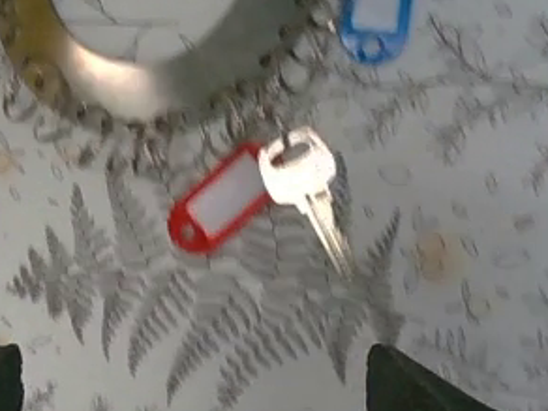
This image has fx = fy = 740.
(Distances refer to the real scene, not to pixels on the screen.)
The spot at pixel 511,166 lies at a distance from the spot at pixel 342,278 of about 6 cm.
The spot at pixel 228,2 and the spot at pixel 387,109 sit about 7 cm from each other.
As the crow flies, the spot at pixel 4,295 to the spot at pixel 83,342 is 4 cm.
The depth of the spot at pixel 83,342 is 28 cm.
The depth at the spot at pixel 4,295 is 29 cm.
